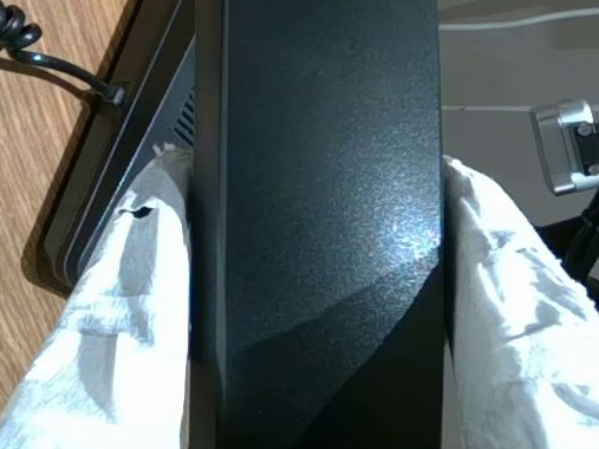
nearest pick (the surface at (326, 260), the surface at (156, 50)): The surface at (326, 260).
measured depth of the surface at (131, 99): 327 millimetres.
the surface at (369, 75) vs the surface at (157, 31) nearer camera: The surface at (369, 75).
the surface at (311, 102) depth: 98 millimetres.
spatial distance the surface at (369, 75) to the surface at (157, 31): 257 millimetres.
